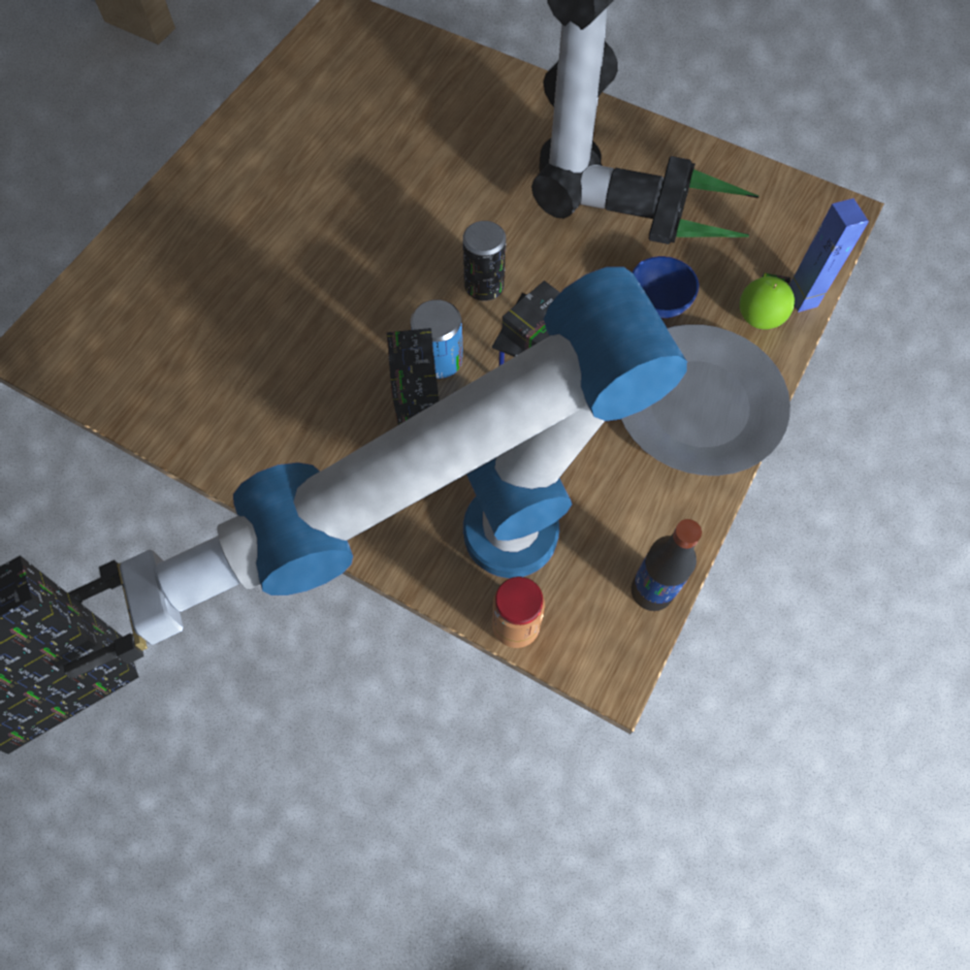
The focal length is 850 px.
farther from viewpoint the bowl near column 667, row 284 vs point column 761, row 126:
point column 761, row 126
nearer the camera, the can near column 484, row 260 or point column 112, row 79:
the can near column 484, row 260
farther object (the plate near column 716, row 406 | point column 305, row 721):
point column 305, row 721
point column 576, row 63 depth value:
1.23 m
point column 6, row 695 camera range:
0.89 m
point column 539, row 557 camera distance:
1.16 m
